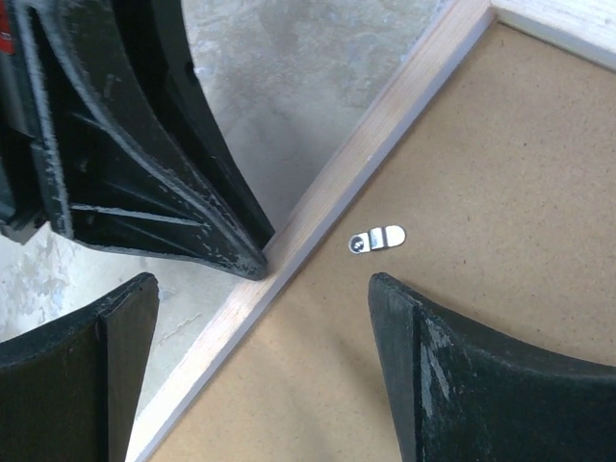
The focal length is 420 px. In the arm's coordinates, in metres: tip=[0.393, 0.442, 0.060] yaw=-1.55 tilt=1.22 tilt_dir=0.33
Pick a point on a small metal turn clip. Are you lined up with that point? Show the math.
Small metal turn clip: at (383, 238)
Spot straight below the gripper: (318, 287)
Gap right in the image ≈ 0.031 m
Gap up in the image ≈ 0.016 m
Image right, in the arm's axes = (cos(yaw), sin(yaw)) = (cos(-1.55), sin(-1.55)) = (0.021, -1.000)
Image up, in the arm's axes = (-sin(yaw), cos(yaw)) = (1.000, 0.021)
Move = gap right · image right + gap up · image up = 0.031 · (0.021, -1.000) + 0.016 · (1.000, 0.021) = (0.017, -0.031) m
Target = tip + move = (0.393, 0.442) + (0.017, -0.031) = (0.410, 0.411) m
Distance to move = √(0.017² + (-0.031)²) = 0.035 m
Lined up (within 0.02 m)? 0.035 ≥ 0.02, so no
